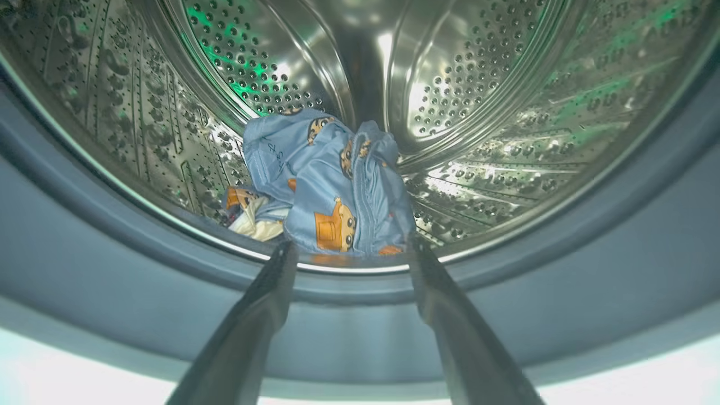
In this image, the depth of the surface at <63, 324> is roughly 11.2 centimetres.
